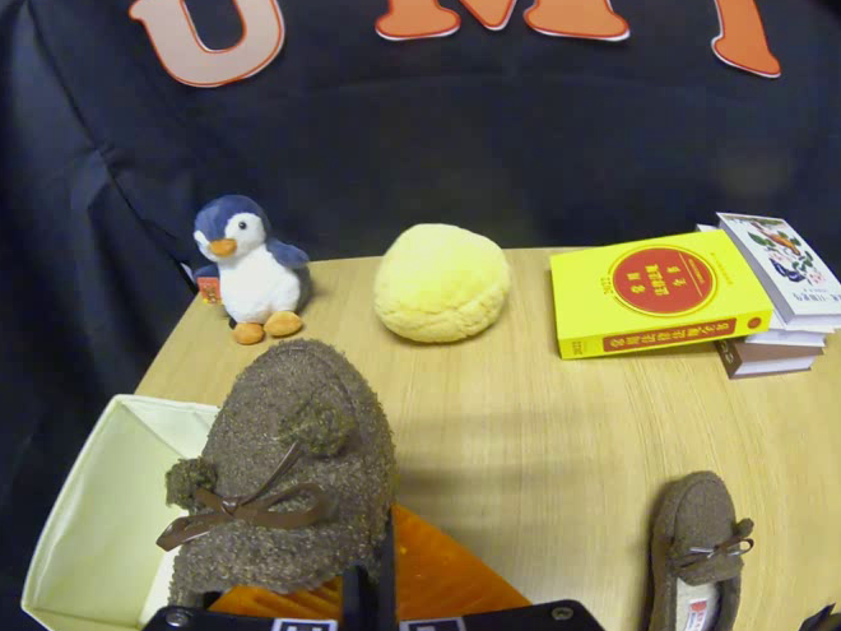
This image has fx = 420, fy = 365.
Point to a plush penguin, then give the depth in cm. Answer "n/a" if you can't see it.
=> (x=250, y=268), 54.4 centimetres
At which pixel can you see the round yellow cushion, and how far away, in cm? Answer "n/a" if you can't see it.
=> (x=441, y=282), 45.3 centimetres
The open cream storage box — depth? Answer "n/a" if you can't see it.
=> 28.5 centimetres
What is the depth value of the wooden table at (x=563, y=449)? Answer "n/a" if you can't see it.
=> 37.7 centimetres
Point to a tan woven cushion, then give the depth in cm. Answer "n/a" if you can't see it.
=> n/a
